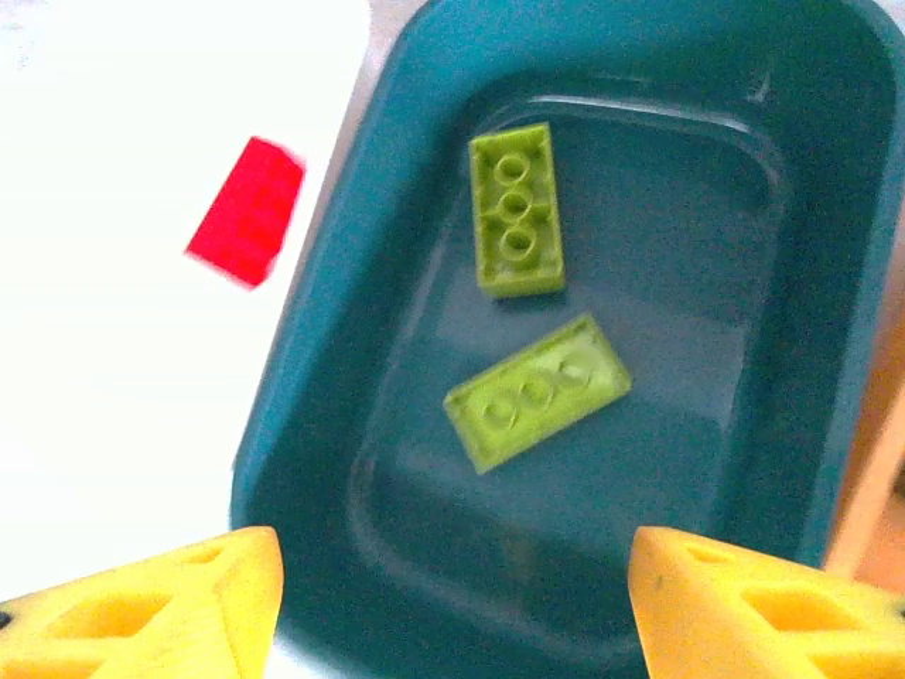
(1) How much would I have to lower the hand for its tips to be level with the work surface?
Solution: about 124 millimetres
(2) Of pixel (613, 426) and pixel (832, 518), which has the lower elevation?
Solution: pixel (613, 426)
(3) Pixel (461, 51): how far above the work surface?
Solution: about 40 millimetres
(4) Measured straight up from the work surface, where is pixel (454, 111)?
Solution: about 19 millimetres
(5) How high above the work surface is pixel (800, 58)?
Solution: about 38 millimetres
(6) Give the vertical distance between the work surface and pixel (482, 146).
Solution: about 19 millimetres
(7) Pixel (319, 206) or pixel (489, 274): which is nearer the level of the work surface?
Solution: pixel (489, 274)
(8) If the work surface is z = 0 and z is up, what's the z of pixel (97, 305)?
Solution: about 0 millimetres
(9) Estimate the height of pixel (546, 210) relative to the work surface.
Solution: about 15 millimetres
